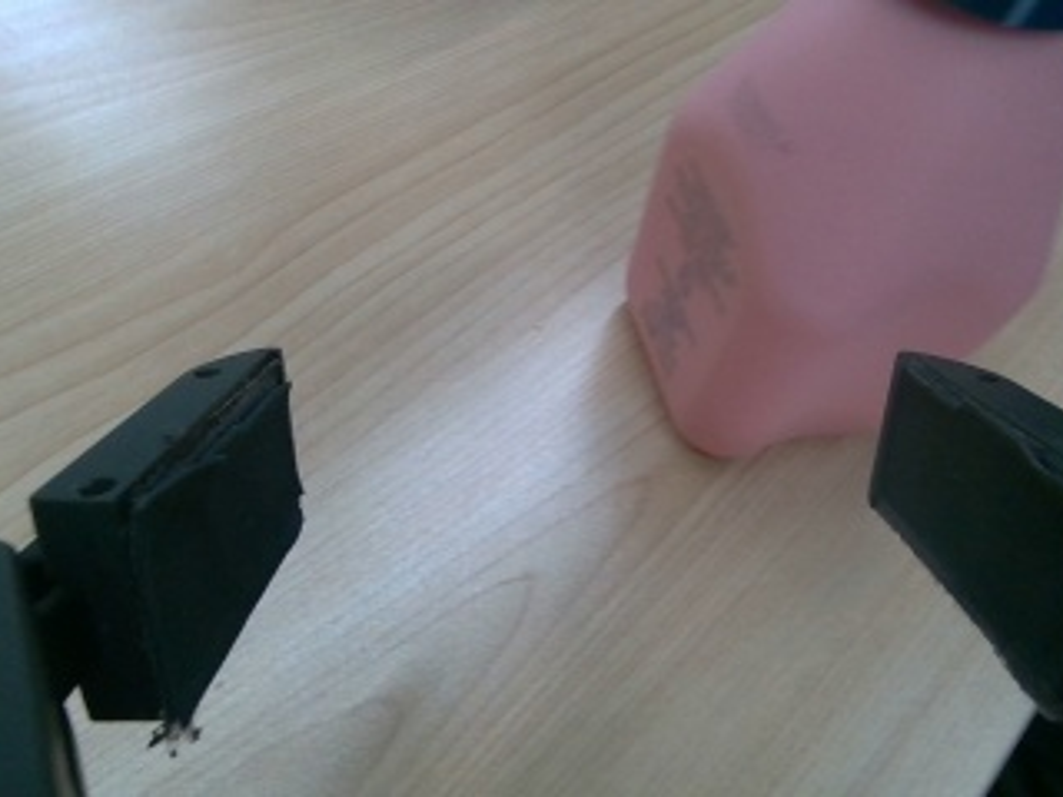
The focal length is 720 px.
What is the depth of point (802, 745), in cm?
15.6
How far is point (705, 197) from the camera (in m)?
0.147
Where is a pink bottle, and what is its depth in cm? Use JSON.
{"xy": [852, 214], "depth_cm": 12.3}
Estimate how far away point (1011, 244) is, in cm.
13.1
